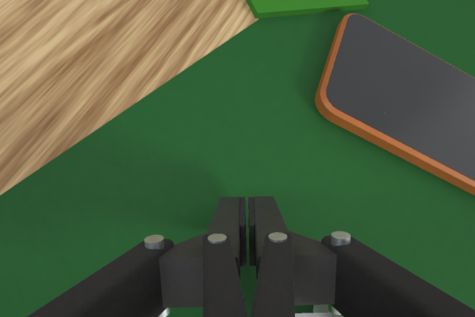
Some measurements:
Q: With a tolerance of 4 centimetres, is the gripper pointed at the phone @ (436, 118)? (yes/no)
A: No.
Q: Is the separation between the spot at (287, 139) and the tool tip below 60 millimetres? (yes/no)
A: Yes.
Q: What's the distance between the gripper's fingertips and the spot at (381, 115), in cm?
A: 8 centimetres.
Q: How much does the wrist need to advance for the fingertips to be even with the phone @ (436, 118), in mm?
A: 61 millimetres.
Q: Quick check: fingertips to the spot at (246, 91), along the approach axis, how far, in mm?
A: 45 millimetres.
